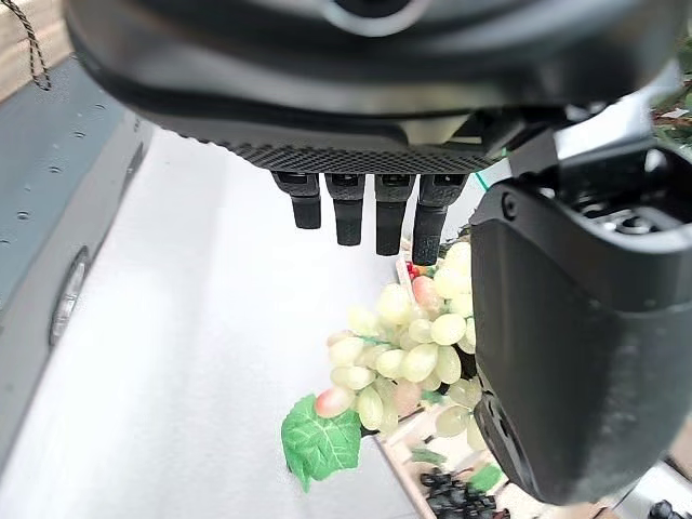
The photo places point [127, 257] at a depth of 0.874m.
The z-distance from the camera to point [560, 463] is 0.070m.
From the viewpoint of this photo, point [439, 184] is 0.121m away.
